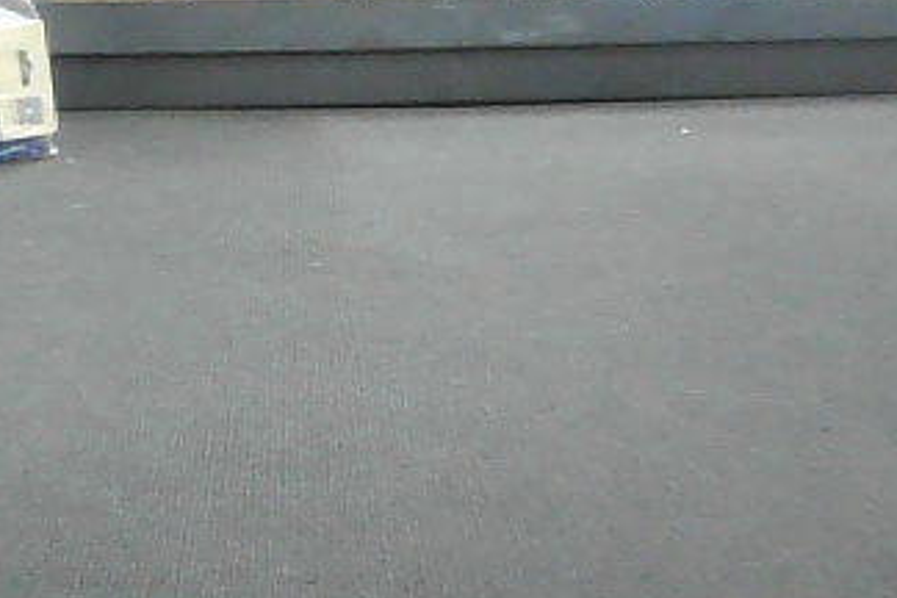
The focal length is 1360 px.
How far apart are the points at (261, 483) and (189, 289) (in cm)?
21.6
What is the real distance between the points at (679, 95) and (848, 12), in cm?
12.7
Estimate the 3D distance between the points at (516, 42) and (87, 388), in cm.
62.4
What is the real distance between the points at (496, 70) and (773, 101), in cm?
20.4
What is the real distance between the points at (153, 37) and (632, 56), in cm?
35.7
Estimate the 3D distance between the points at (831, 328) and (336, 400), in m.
0.224
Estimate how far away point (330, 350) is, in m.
0.567
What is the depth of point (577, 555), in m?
0.392
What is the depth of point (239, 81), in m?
1.037
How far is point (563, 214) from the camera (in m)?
0.740
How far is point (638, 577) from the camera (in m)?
0.379
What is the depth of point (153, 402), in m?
0.507
